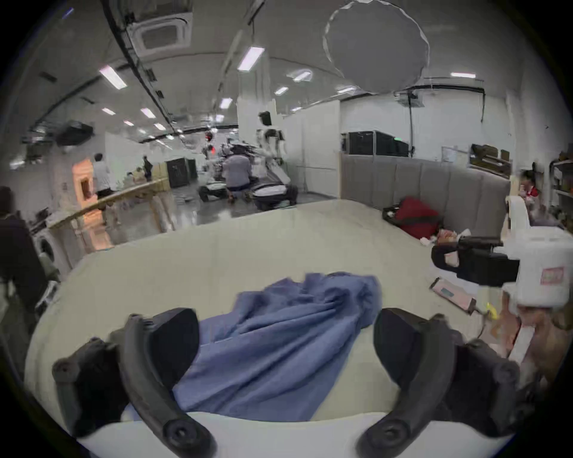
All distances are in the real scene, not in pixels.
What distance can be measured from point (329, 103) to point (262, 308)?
10.317 ft

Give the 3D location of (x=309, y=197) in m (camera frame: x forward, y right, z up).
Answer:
(3.151, 0.436, 0.603)

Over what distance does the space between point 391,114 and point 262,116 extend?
5.568 meters

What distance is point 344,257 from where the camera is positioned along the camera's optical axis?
56.2 centimetres

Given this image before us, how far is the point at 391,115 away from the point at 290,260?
23.382 ft

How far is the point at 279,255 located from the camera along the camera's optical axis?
600 millimetres

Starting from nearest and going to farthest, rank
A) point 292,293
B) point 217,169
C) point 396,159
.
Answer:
1. point 292,293
2. point 396,159
3. point 217,169

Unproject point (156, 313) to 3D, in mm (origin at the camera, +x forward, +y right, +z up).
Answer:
(332, -351, -227)

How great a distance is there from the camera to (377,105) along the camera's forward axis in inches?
192.30

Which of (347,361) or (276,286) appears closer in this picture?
(347,361)

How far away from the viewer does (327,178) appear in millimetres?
2927

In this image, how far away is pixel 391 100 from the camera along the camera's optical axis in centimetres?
433.6

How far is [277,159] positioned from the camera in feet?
8.197

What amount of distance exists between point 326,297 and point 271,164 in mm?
2433

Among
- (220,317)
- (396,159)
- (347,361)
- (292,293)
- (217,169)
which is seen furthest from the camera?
(217,169)

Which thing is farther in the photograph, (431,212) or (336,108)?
(336,108)

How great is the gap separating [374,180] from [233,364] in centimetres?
111.5

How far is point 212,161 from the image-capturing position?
3176 mm

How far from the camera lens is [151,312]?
0.333m

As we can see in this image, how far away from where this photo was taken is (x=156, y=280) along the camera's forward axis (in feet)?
1.517

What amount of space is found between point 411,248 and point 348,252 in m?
0.287

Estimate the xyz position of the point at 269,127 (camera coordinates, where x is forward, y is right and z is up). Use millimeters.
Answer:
(2215, -259, 1521)

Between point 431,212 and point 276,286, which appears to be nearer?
point 276,286
